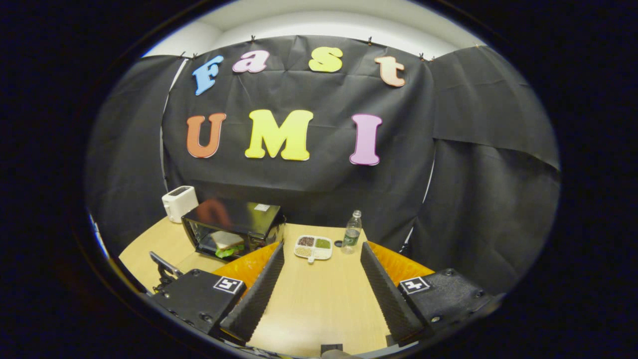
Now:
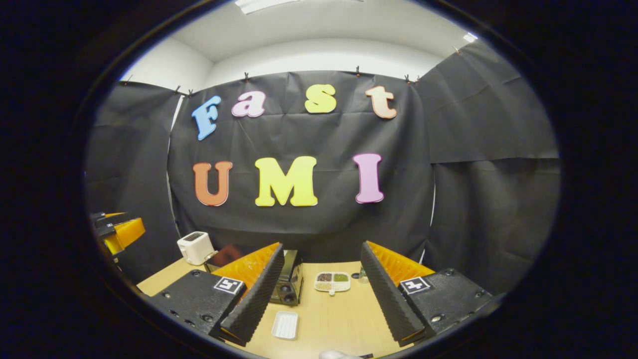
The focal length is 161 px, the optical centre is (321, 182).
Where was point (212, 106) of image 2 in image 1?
[214, 65]
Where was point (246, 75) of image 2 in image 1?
[253, 37]
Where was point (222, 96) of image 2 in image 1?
[225, 56]
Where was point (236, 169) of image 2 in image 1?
[229, 120]
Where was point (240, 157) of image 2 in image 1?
[235, 110]
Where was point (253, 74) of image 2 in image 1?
[260, 36]
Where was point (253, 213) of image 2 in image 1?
[242, 165]
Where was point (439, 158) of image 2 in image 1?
[443, 134]
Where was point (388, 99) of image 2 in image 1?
[397, 69]
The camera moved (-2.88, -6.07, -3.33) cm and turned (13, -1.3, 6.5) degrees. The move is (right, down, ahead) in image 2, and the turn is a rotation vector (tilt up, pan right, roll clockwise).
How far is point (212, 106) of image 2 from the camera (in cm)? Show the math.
Same point in image 1: (214, 65)
Lens distortion: too large to triangulate
Depth by eye ~ 73.8 cm
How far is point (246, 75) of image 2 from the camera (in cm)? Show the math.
Same point in image 1: (253, 37)
Lens distortion: too large to triangulate
Depth by eye ~ 79.5 cm
